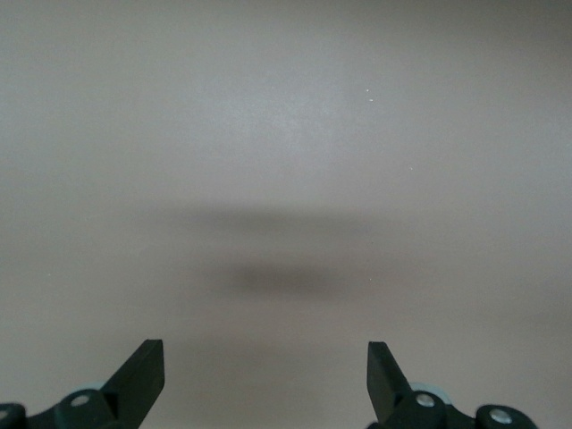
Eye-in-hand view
Of pixel [93, 34] and pixel [478, 353], which has the smaller depth? Reply in plain English.
Answer: The closer one is pixel [93, 34].
Depth reading at pixel [272, 44] (meters)? Reply in plain English.
Answer: Roughly 0.425 m.
does pixel [64, 285] sit further than 0.2 m away from the lens
Return a boolean.
Answer: true
Report the depth value at pixel [239, 272]. [meters] Reply in plain English.
Answer: Estimated at 0.467 m.
How far is pixel [431, 398] from me, looking through this camera (meters)? Reply in plain English.
Answer: Somewhere near 0.096 m.
what's the real distance pixel [93, 34] to pixel [239, 272]
[meters] Reply in plain English.
Answer: It's about 0.346 m.
